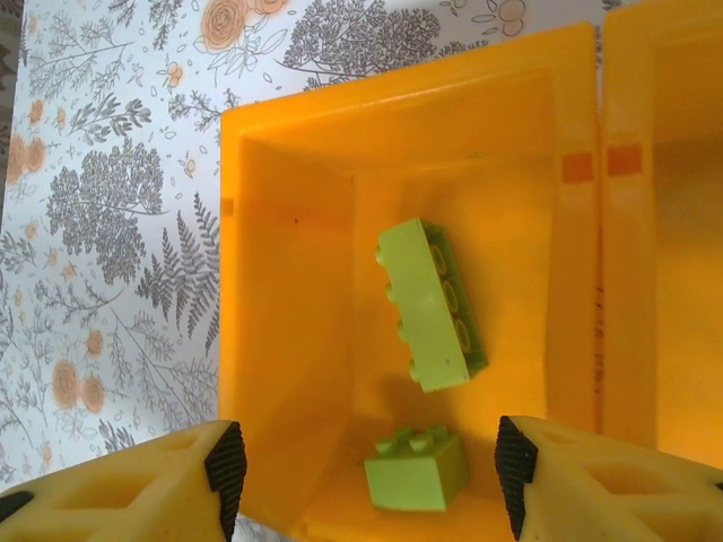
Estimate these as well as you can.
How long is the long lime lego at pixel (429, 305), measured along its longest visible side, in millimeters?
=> Best guess, 63 millimeters.
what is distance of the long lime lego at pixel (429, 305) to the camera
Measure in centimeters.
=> Somewhere near 16.4 centimeters.
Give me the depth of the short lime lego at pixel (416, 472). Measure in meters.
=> It's roughly 0.165 meters from the lens.
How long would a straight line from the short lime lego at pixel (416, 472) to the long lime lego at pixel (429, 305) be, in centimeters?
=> Just about 6.3 centimeters.
